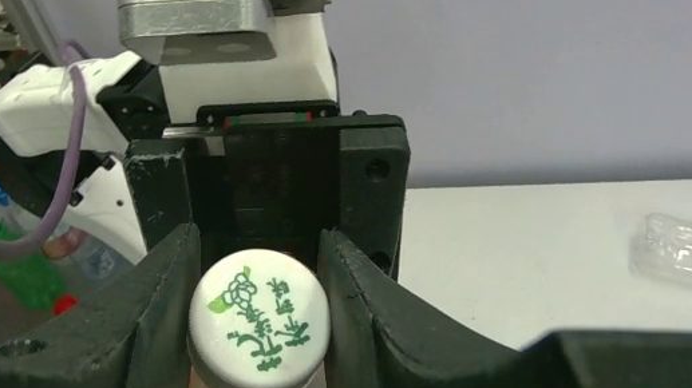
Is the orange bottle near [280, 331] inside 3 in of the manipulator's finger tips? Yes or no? yes
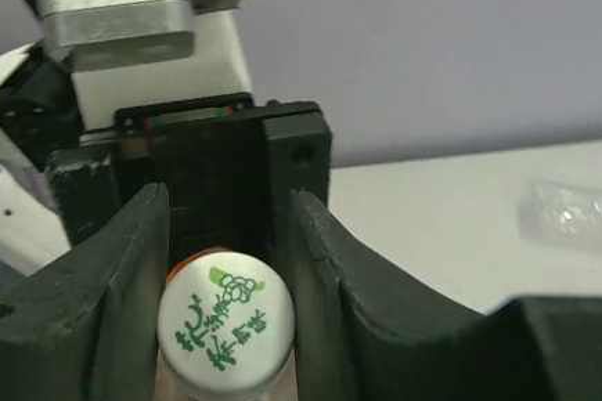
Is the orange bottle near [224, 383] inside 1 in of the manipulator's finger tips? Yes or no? no
